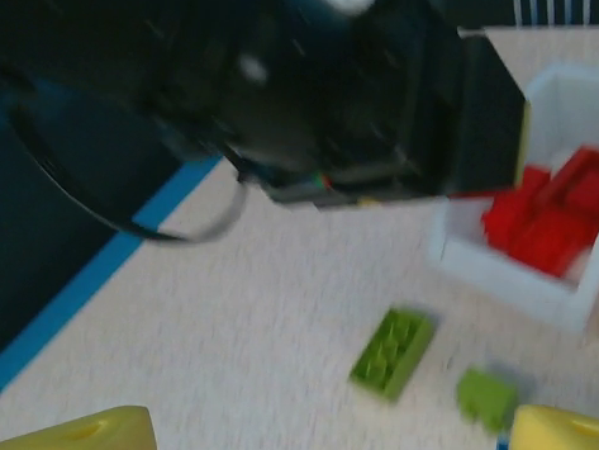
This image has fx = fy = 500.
the spot at pixel (31,353) camera range (cm):
56
distance camera to the spot at pixel (400,270) (cm):
41
camera range gap the spot at pixel (310,364) over the spot at pixel (129,95) (cm):
25
